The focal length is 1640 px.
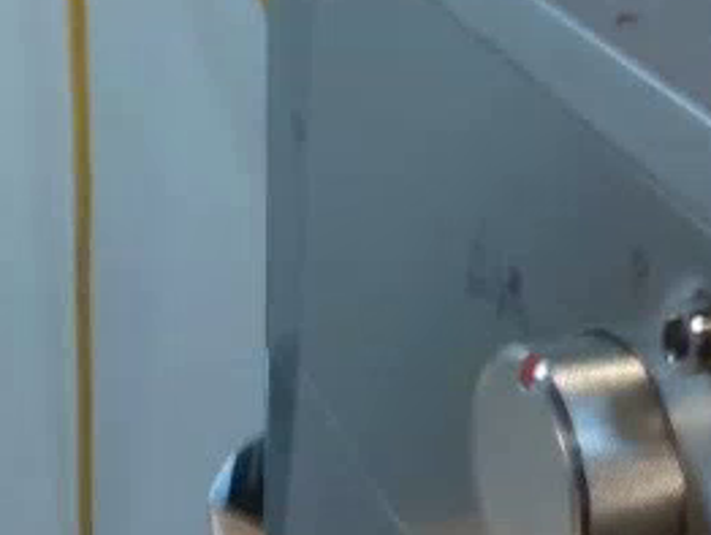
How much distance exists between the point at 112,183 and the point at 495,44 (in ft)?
2.702

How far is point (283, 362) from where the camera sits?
40.1 centimetres

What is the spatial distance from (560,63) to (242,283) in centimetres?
89.9

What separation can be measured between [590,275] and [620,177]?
1.8 centimetres

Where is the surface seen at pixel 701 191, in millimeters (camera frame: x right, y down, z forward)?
(43, -9, 207)

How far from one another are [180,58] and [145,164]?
0.072 metres

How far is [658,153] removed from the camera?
0.216 meters

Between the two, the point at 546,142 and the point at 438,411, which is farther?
the point at 438,411

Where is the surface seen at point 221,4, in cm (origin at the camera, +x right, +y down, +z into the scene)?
(-8.4, -16.5, 104.5)

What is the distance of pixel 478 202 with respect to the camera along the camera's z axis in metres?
0.273

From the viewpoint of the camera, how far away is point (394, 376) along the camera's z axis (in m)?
0.320

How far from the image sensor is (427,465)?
308mm

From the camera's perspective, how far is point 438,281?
0.294 meters

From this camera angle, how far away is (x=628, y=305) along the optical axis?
0.748 ft

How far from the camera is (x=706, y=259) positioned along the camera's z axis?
0.207 metres

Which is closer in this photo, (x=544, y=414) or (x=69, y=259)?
(x=544, y=414)

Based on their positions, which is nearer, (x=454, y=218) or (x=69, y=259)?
(x=454, y=218)

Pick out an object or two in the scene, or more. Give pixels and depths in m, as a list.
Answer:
- round metal knob (582, 471): 0.219 m
- espresso machine (356, 240): 0.335 m
